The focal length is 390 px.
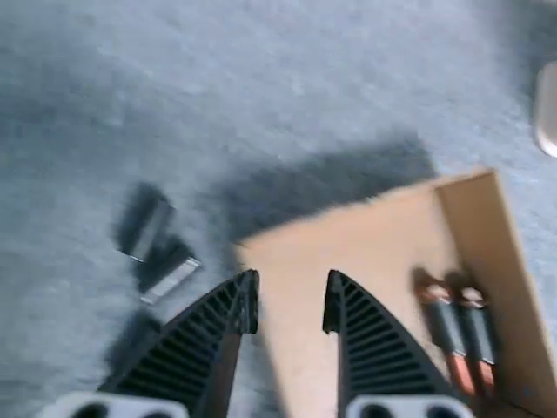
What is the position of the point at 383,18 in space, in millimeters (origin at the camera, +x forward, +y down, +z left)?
(278, -134, -67)

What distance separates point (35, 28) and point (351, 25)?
195mm

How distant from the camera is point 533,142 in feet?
0.977

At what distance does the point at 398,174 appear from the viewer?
0.878 ft

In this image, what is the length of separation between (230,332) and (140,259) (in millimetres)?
129

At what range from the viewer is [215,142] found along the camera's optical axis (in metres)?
0.241

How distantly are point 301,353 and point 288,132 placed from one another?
5.42 inches

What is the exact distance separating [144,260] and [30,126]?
0.098 m

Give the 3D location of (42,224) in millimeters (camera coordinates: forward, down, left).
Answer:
(214, 8, 134)

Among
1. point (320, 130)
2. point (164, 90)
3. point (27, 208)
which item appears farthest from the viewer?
point (320, 130)

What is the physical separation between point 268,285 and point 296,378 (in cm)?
5.8

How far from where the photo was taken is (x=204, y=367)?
0.085 meters

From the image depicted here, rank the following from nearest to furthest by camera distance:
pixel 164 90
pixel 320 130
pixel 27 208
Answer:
1. pixel 27 208
2. pixel 164 90
3. pixel 320 130

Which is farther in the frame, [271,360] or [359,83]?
[359,83]

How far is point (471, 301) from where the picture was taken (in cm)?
25.2

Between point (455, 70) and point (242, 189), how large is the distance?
18.1 cm

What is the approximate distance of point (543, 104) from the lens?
29.9 cm

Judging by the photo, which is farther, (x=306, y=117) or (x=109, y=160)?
(x=306, y=117)

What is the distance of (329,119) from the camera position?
0.260m

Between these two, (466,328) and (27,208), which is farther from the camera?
(466,328)

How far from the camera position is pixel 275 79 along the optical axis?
0.254 metres

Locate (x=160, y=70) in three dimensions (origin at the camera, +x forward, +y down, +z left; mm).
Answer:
(237, -84, 77)

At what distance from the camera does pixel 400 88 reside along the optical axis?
0.275 m
